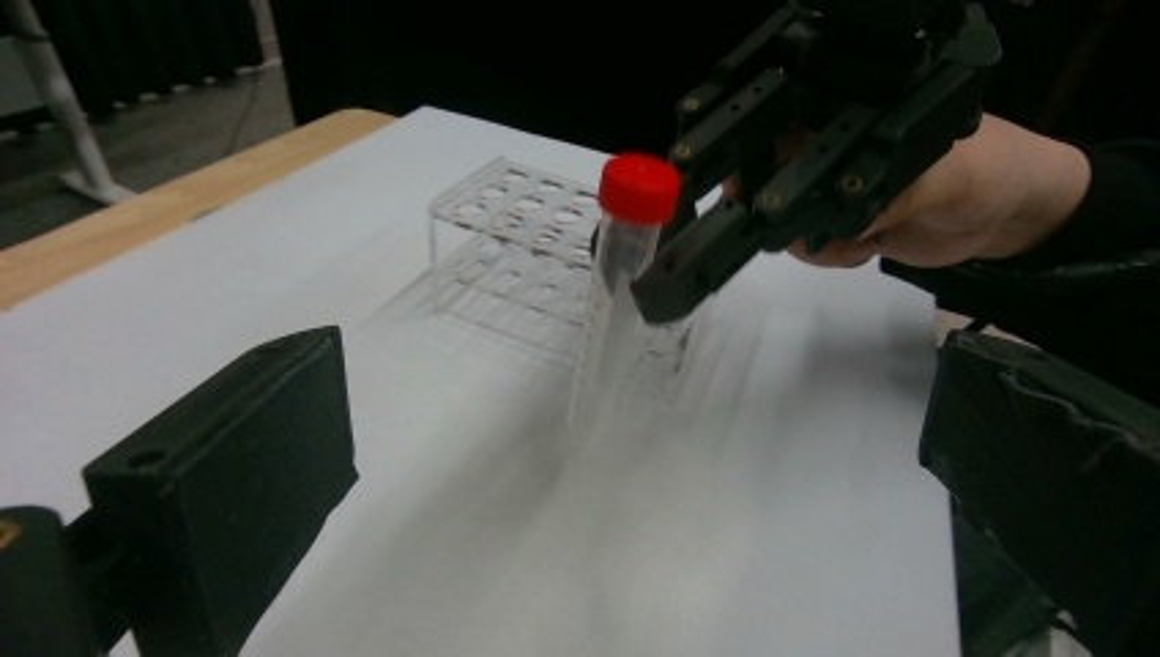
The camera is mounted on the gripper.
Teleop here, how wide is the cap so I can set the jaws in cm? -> around 2.1cm
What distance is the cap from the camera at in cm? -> around 15.2cm
